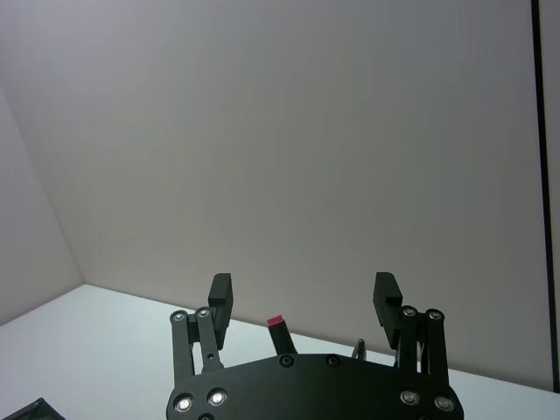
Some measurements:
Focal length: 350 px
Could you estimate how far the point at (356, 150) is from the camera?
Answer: 34.1 cm
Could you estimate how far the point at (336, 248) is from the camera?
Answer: 39.7 cm
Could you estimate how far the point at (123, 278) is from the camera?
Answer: 74.3 cm
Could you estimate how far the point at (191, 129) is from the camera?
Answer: 46.2 cm
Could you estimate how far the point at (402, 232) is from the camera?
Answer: 34.4 cm
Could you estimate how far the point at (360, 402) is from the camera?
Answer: 10.6 cm
